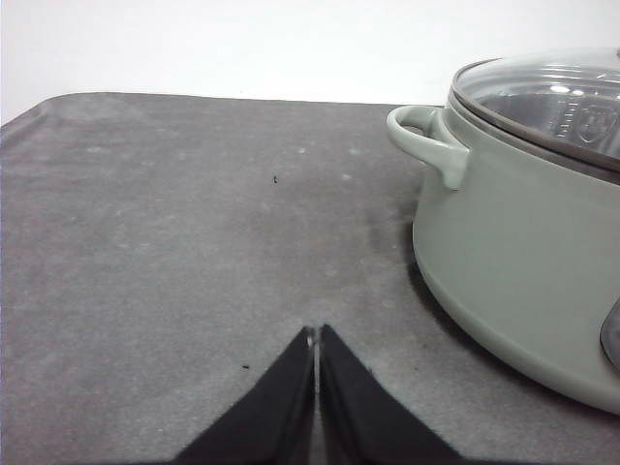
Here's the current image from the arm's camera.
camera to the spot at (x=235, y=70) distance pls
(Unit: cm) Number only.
69.2
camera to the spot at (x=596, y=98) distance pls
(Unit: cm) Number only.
34.6
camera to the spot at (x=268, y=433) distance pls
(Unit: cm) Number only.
7.7
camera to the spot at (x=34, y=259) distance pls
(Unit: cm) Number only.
33.5
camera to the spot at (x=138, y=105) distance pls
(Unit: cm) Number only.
66.2
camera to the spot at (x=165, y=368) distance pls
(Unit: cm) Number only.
25.6
